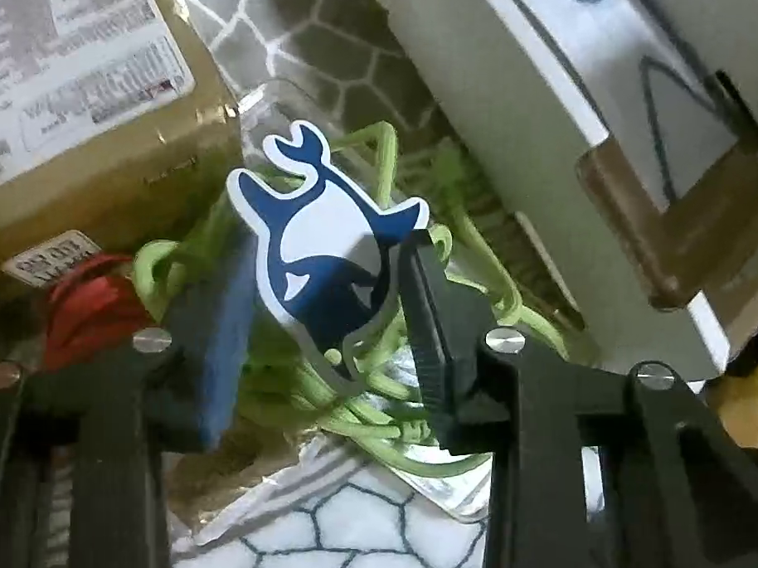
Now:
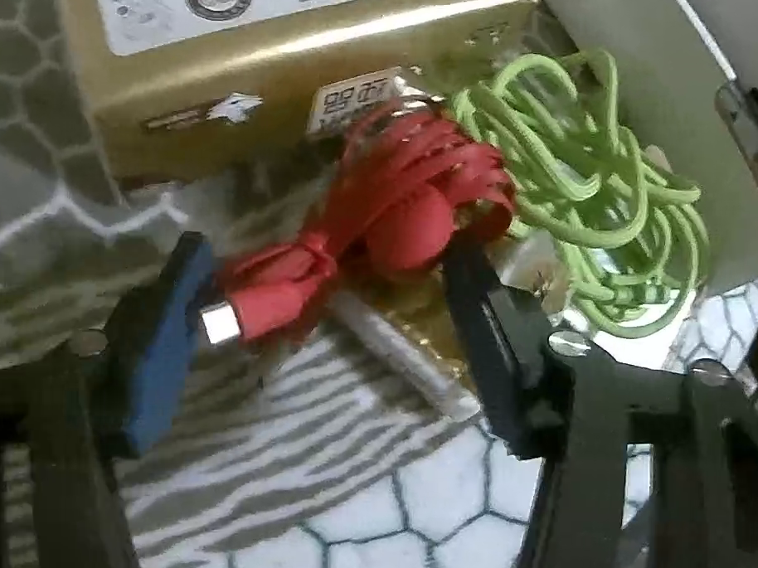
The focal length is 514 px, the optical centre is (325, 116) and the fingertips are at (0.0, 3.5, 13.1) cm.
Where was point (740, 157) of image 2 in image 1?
[619, 243]
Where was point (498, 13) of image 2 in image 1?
[169, 152]
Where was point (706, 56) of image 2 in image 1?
[556, 106]
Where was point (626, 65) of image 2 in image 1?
[477, 110]
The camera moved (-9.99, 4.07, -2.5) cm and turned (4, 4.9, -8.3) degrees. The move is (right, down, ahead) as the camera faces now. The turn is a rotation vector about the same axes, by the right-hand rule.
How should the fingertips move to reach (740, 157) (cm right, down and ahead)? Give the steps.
Same point in image 1: (619, 243)
Lens distortion: too large to triangulate
Depth ≈ 15.6 cm
Right of the camera ≈ 16.7 cm
Down from the camera ≈ 1.7 cm
Offset = (right, down, depth) − fingertips = (16.7, 1.7, 15.6) − (0.0, 3.5, 13.1) = (16.7, -1.8, 2.5) cm
Is that point where the fingertips would close? no
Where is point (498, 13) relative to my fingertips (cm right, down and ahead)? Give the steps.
Same point in image 1: (169, 152)
Lens distortion: small
With the camera's turn undone = (169, 152) rotated by (-4, -4.9, 8.3) degrees = (112, 163)
Parallax in x = 112 − 498 = -386 px
Pixels from centre = 112 − 325 = -213 px
Depth = (focal length × move right − pixels from centre × move ahead) ÷ parallax = (514 × (-9.99) − (-213) × (-2.5)) ÷ (-386) = (-5134.86 − 532.5) ÷ (-386) = -5667.36 ÷ (-386) = 14.7 cm
Right of the camera ≈ 5.2 cm
Down from the camera ≈ -3.1 cm
Offset = (right, down, depth) − fingertips = (5.2, -3.1, 14.7) − (0.0, 3.5, 13.1) = (5.2, -6.6, 1.6) cm
Is that point where the fingertips would close? no
